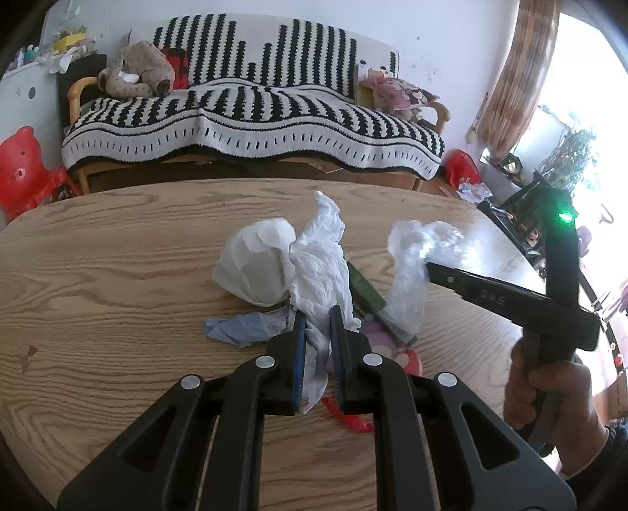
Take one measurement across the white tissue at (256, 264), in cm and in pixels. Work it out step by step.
Real size ≈ 7.1 cm
Edges: (245, 299), (272, 218)
Size in the image = √((272 - 245)² + (299 - 218)²) = 85 px
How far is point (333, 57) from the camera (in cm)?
100.2
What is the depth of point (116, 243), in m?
0.22
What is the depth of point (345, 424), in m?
0.15
